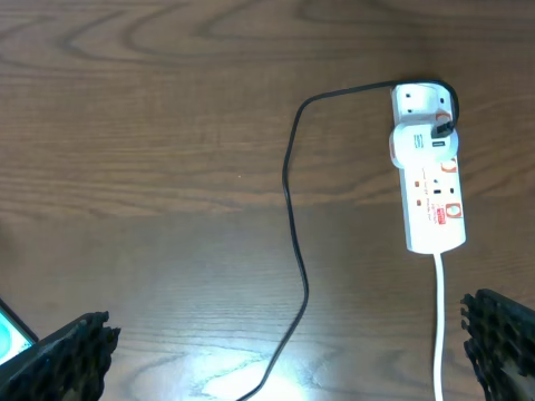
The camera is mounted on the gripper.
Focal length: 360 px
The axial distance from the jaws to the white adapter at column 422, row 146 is 0.31 m.
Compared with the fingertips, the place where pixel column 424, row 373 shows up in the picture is lower.
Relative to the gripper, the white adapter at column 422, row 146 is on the right.
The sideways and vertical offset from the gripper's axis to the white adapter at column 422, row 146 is 0.16 m to the right and 0.04 m down.
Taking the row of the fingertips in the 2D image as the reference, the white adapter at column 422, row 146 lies above it.
